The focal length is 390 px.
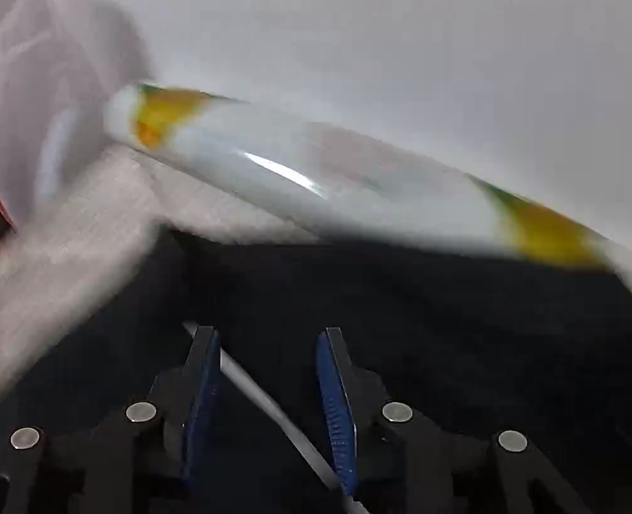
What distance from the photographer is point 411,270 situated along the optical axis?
0.636ft

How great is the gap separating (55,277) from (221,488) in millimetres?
172

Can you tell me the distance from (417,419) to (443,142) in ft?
0.501

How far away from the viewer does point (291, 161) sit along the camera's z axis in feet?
0.665

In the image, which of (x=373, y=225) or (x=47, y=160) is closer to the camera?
(x=373, y=225)

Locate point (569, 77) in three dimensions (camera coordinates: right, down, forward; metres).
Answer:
(0.119, -0.078, 0.137)

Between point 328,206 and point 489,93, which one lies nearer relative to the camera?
point 489,93

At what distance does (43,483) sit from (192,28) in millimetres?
252

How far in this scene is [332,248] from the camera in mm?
198

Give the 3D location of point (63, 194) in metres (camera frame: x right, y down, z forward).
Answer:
(-0.177, -0.043, 0.231)

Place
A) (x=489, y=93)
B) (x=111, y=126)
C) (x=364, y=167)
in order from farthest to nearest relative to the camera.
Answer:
(x=111, y=126) → (x=364, y=167) → (x=489, y=93)

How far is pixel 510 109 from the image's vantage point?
0.158 meters

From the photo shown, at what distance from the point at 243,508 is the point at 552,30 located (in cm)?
23.5

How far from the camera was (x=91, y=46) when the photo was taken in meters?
0.241

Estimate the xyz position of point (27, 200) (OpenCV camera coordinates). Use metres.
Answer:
(-0.271, -0.051, 0.292)

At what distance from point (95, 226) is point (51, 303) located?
2.26 inches

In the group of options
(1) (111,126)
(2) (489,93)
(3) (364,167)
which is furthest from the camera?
(1) (111,126)

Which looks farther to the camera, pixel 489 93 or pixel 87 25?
pixel 87 25

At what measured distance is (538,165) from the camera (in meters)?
0.171

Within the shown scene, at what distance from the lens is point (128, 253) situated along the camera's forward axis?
21.3 centimetres

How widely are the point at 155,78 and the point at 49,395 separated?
23.1cm

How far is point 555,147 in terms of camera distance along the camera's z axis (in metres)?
0.162

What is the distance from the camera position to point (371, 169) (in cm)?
19.6
